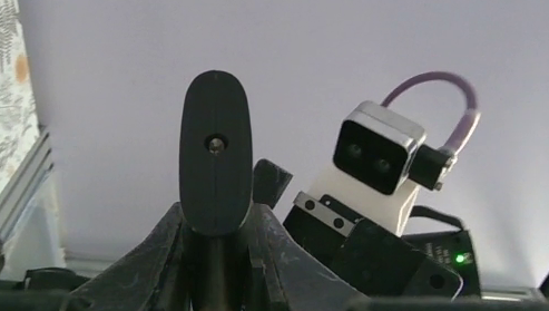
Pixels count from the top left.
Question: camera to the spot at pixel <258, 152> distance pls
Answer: 791mm

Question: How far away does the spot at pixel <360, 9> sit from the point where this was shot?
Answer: 664mm

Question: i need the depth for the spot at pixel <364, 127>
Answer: 271mm

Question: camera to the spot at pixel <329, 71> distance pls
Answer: 714mm

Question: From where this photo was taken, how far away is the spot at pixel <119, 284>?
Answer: 79mm

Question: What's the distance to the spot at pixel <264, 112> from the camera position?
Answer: 749mm

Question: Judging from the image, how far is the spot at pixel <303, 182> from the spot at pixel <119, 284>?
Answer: 753mm

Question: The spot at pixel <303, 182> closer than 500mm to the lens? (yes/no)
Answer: No

